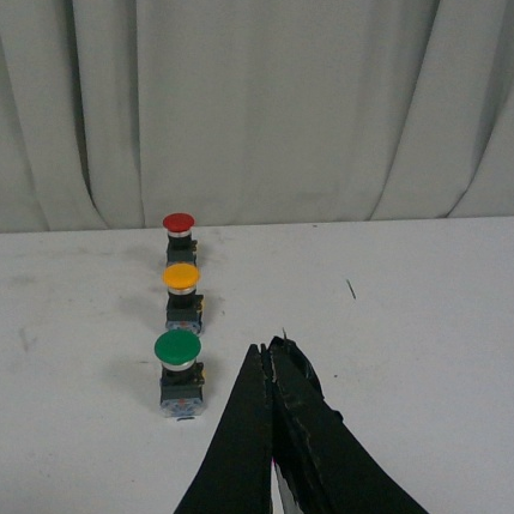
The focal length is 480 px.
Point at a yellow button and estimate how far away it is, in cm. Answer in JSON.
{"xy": [180, 276], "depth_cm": 48.0}
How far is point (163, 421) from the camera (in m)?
0.418
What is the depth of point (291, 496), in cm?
8.0
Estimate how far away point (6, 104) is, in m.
0.582
